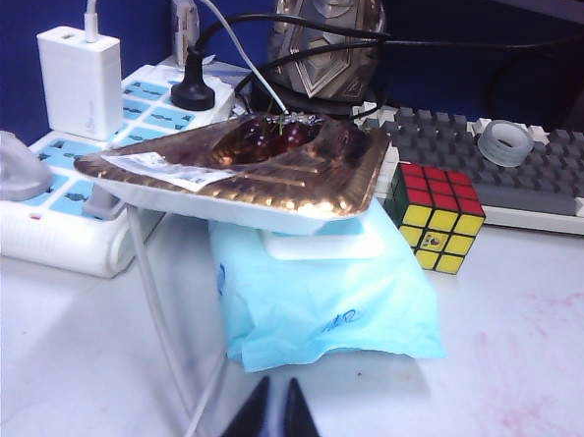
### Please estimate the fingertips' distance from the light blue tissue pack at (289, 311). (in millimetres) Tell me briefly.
Around 125 mm, I'd say.

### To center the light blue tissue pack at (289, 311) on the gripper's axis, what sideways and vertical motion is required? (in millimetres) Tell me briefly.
Move the gripper 8 mm left and 74 mm down.

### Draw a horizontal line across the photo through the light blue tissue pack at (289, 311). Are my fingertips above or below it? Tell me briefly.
The fingertips appear below the light blue tissue pack at (289, 311) in the photo.

